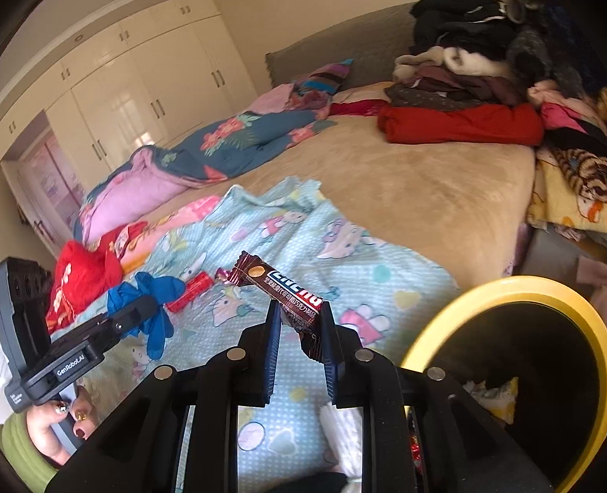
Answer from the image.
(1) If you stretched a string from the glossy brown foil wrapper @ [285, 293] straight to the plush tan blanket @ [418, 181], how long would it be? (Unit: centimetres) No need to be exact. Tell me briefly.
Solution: About 41 centimeters.
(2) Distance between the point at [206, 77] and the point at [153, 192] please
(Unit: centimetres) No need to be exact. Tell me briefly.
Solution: Approximately 211 centimeters.
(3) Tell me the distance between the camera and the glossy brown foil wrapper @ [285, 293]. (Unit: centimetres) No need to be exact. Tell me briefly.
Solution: Approximately 12 centimeters.
